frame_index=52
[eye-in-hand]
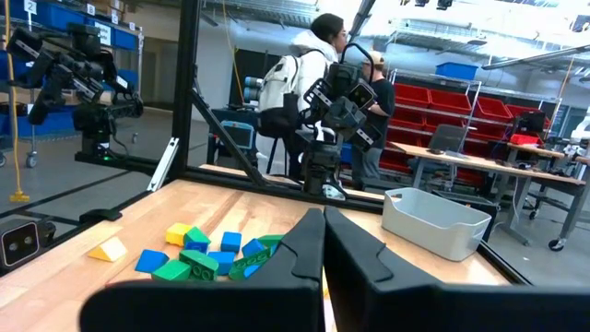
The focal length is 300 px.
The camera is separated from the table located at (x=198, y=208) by 63cm.
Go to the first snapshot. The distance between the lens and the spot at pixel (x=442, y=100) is 313cm.
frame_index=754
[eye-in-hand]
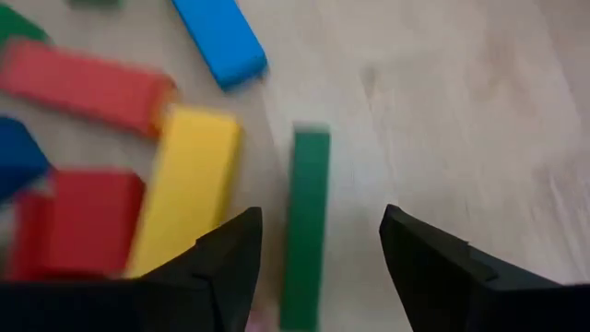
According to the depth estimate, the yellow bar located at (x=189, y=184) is 12cm from the camera.
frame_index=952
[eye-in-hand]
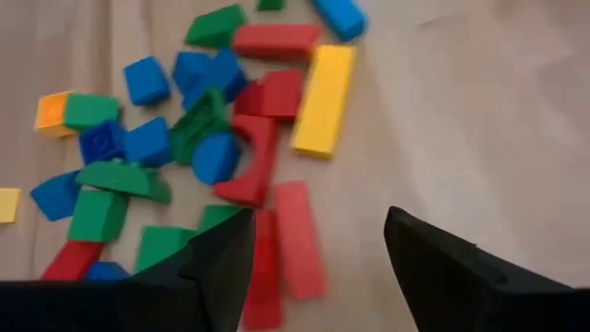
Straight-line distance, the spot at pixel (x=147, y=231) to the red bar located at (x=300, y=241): 11cm.
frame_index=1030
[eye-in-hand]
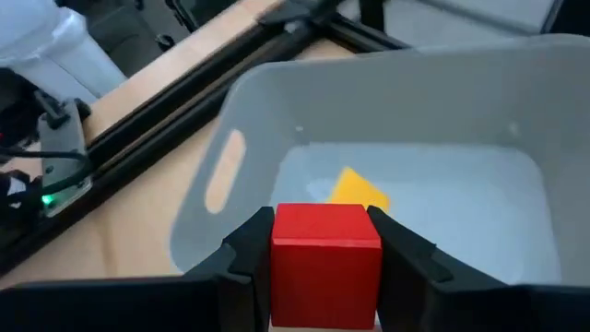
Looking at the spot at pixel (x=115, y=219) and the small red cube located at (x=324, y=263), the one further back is the spot at pixel (x=115, y=219).
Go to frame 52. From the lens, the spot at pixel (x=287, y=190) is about 79cm away.
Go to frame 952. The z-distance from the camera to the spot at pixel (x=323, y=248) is 21cm.
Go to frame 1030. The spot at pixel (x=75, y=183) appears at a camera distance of 29cm.
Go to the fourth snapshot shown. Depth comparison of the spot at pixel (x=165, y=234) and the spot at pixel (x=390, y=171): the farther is the spot at pixel (x=165, y=234).
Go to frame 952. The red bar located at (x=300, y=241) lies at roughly 20cm from the camera.
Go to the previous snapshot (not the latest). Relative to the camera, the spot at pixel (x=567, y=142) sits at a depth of 20cm.
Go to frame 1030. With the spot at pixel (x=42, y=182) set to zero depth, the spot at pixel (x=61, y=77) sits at 128cm.
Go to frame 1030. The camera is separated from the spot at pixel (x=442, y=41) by 149cm.
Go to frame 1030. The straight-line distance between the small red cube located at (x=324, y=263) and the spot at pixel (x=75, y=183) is 30cm.
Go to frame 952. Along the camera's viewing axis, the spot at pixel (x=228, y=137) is 21cm out.
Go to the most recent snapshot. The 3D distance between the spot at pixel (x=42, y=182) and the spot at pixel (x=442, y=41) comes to 168cm.
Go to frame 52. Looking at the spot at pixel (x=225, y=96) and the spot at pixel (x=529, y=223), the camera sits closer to the spot at pixel (x=529, y=223).
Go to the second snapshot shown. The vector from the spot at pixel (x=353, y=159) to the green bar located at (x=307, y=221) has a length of 4cm.
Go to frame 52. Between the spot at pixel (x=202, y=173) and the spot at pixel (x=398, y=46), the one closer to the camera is the spot at pixel (x=202, y=173).
